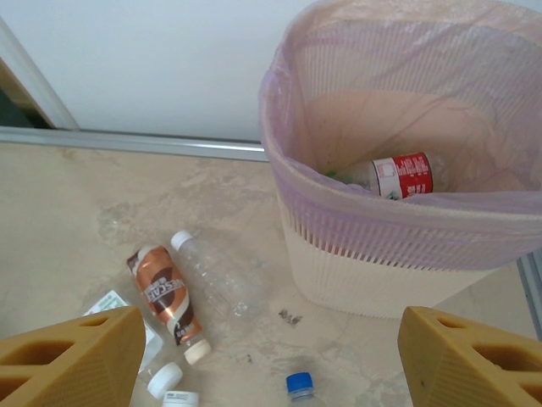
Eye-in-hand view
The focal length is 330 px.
Give the depth of the red-labelled bottle at (x=398, y=175) relative to the camera. A rough figure will do. 42 cm
The blue cap at (x=298, y=386) and the pinkish bag at (x=339, y=204): which one is nearer to the camera? the pinkish bag
How far does the spot at (x=13, y=322) sit from the red-labelled bottle at (x=398, y=175)? A rough figure will do. 57 cm
how far away is the white-capped bottle at (x=212, y=271) from the camera in this shot
A rough figure will do. 44 cm
What is the depth value of the spot at (x=185, y=40)? A rough figure will do. 54 cm
Determine whether the spot at (x=13, y=322) is positioned at a distance of less than 90 cm from the camera. yep
